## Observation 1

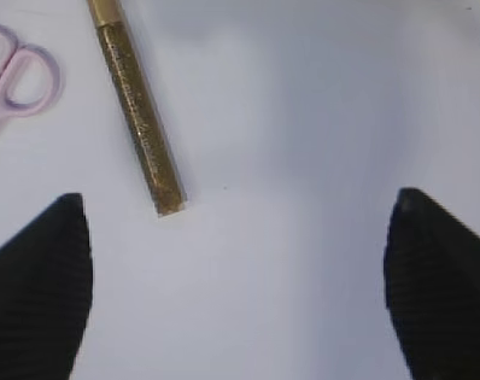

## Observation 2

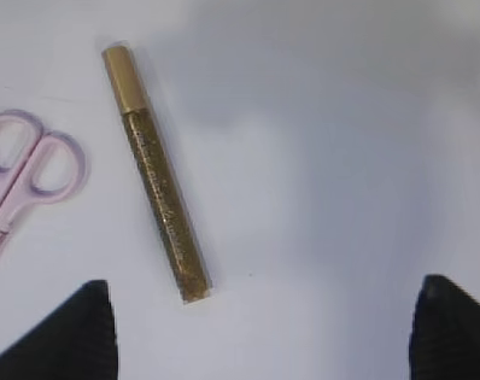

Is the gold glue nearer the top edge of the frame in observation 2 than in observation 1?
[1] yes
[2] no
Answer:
[2] no
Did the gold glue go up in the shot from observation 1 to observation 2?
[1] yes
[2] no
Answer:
[2] no
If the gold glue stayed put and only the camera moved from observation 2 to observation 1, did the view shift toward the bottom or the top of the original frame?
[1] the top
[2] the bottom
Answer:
[2] the bottom
